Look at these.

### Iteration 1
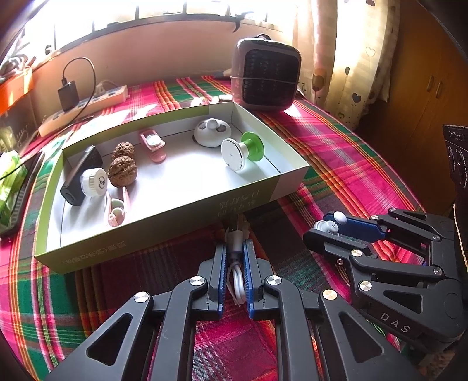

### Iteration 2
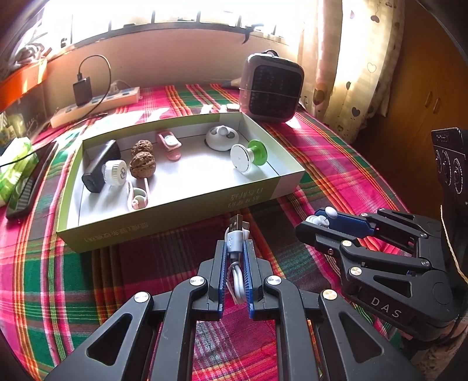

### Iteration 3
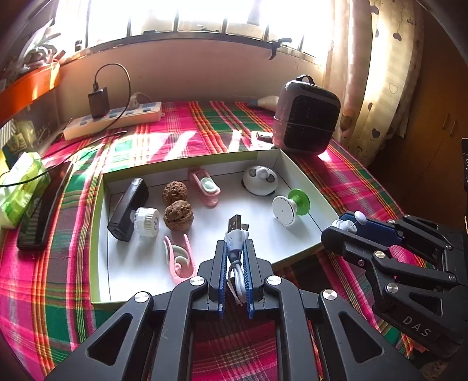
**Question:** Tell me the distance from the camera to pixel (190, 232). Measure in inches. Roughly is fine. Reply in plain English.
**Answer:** About 7 inches.

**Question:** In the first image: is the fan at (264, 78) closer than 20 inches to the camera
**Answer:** Yes

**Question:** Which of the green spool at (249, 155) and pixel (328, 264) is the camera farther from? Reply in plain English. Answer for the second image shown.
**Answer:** The more distant is the green spool at (249, 155).

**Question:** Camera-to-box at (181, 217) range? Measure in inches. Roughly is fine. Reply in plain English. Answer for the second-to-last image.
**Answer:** The camera is 6 inches from the box at (181, 217).

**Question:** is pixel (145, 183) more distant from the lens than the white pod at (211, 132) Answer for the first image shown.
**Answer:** No

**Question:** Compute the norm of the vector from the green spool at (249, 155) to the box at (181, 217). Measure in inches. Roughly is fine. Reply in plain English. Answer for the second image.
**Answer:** It comes to 4 inches.

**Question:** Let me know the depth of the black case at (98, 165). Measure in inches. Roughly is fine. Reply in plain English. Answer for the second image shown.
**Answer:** The black case at (98, 165) sits about 6 inches away.

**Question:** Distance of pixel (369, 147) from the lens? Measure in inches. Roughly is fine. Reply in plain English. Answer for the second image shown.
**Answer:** It's 30 inches away.

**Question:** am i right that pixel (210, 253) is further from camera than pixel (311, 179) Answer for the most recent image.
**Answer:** No

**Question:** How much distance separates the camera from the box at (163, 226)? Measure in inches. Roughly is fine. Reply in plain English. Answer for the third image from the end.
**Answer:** Close to 4 inches.

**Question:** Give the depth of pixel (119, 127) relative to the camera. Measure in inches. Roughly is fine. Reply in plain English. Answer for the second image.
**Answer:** That's 10 inches.

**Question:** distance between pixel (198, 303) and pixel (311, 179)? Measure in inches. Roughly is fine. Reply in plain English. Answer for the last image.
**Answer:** Around 10 inches.

